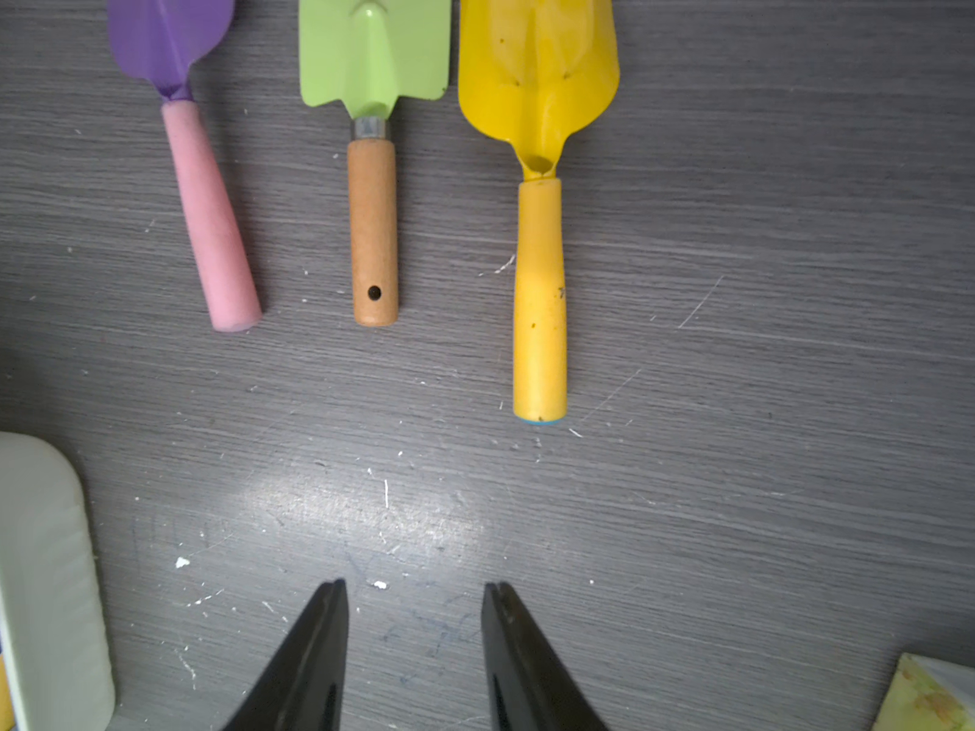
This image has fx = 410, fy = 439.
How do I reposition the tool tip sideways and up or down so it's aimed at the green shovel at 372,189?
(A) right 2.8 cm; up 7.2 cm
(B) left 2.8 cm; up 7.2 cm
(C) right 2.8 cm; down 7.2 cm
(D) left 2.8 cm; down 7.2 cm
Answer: B
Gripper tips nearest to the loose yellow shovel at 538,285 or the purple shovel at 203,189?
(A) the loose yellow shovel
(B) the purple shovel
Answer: A
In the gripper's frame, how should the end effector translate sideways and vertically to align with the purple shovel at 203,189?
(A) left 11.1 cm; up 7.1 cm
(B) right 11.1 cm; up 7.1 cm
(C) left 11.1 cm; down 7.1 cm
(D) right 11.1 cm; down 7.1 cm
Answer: A
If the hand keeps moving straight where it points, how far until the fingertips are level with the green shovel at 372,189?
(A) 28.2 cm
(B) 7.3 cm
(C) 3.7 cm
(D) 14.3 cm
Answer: D
